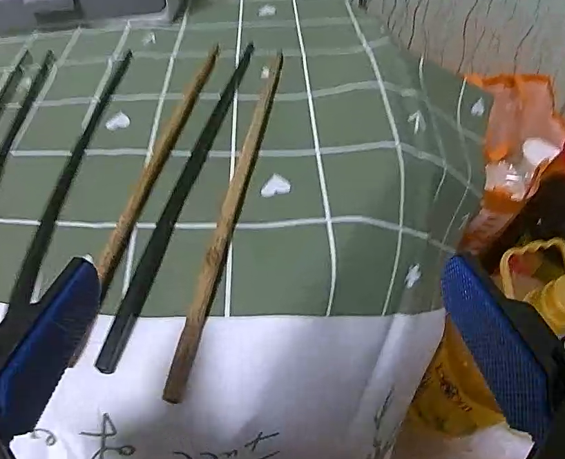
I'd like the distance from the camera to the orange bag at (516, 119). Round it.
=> 58 cm
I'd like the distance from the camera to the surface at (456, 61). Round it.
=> 65 cm
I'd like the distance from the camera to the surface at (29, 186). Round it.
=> 22 cm
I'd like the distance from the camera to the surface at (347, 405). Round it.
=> 22 cm
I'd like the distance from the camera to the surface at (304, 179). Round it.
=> 23 cm
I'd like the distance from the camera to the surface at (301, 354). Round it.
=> 18 cm
